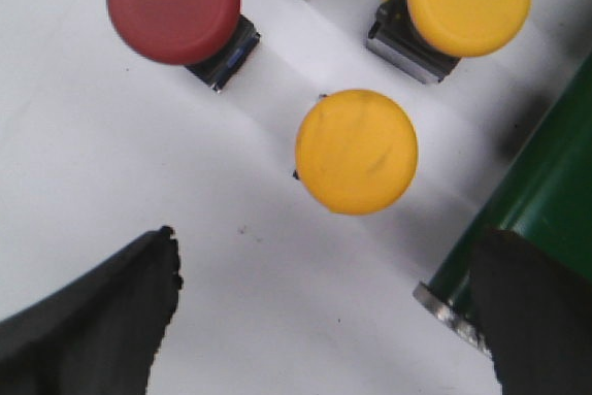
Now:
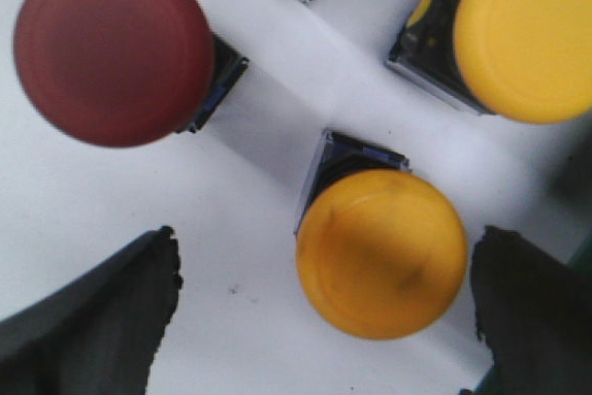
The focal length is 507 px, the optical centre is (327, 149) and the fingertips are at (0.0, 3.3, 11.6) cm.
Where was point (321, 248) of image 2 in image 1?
[313, 142]
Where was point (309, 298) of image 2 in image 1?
[305, 179]
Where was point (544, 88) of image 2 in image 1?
[469, 28]
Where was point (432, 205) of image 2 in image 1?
[392, 112]
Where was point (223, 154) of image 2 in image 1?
[237, 116]
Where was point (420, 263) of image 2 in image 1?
[383, 154]
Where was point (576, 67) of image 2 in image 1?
[490, 14]
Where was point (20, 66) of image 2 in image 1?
[111, 4]
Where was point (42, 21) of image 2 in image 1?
out of view
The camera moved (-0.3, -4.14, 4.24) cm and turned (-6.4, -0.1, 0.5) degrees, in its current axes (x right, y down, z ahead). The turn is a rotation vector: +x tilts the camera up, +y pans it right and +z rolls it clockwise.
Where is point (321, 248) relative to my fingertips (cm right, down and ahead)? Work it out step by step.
Same point in image 1: (313, 142)
Lens distortion: small
With the camera's turn undone = (313, 142) rotated by (6.4, 0.1, -0.5) degrees = (313, 85)
Parallax in y = 85 - 248 = -163 px
Pixels from centre = 85 - 149 = -64 px
Depth = (focal length * move down - pixels from centre * move ahead) / parallax = (507 * (-4.14) - (-64) * 4.24) / (-163) = (-2098.98 - (-271.36)) / (-163) = -1827.62 / (-163) = 11.2 cm
Right of the camera = (x - centre x) * depth / focal length = (321 - 327) * 11.2 / 507 = -0.1 cm
Down from the camera = (y - centre y) * depth / focal length = (248 - 149) * 11.2 / 507 = 2.2 cm
From the fingertips = (right, down, depth) - fingertips = (-0.1, 2.2, 11.2) - (0.0, 3.3, 11.6) = (-0.1, -1.1, -0.4) cm
Between the fingers? maybe
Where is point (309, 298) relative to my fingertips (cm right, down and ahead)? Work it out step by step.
Same point in image 1: (305, 179)
Lens distortion: small
With the camera's turn undone = (305, 179) rotated by (6.4, 0.1, -0.5) degrees = (306, 122)
Parallax in y = 122 - 298 = -176 px
Pixels from centre = 122 - 149 = -27 px
Depth = (focal length * move down - pixels from centre * move ahead) / parallax = (507 * (-4.14) - (-27) * 4.24) / (-176) = (-2098.98 - (-114.48)) / (-176) = -1984.5 / (-176) = 11.3 cm
Right of the camera = (x - centre x) * depth / focal length = (309 - 327) * 11.3 / 507 = -0.4 cm
Down from the camera = (y - centre y) * depth / focal length = (298 - 149) * 11.3 / 507 = 3.3 cm
From the fingertips = (right, down, depth) - fingertips = (-0.4, 3.3, 11.3) - (0.0, 3.3, 11.6) = (-0.4, 0.0, -0.3) cm
Between the fingers? yes
